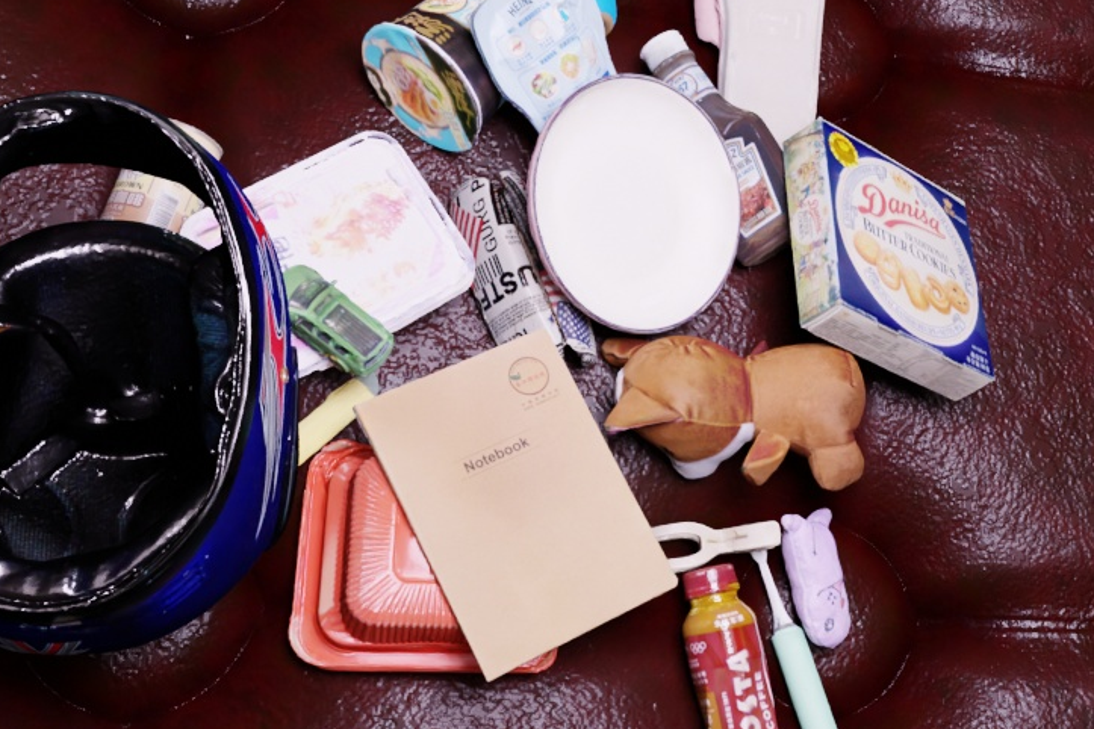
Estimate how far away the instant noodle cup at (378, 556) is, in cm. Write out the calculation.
Endpoints: (331, 441), (443, 672)
Physical size ≈ 17.8 cm
Size in pixels = √((443 - 331)² + (672 - 441)²) = 257 px
Focal length ≈ 1390 px
Depth = focal length · physical size / size in pixels = 1390 · 17.8 / 257 = 96.3 cm
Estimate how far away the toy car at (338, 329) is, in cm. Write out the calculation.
Endpoints: (283, 273), (387, 357)
Physical size ≈ 9.1 cm
Size in pixels = √((387 - 283)² + (357 - 273)²) = 134 px
Depth = focal length · physical size / size in pixels = 1390 · 9.1 / 134 = 94.4 cm
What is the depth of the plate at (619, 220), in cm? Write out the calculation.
Endpoints: (632, 73), (632, 335)
Physical size ≈ 19.7 cm
Size in pixels = 335 - 73 = 262 px
Depth = focal length · physical size / size in pixels = 1390 · 19.7 / 262 = 104.5 cm
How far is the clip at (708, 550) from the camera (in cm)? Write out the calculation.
Endpoints: (668, 559), (780, 534)
Physical size ≈ 8.6 cm
Size in pixels = √((780 - 668)² + (559 - 534)²) = 115 px
Depth = focal length · physical size / size in pixels = 1390 · 8.6 / 115 = 103.9 cm
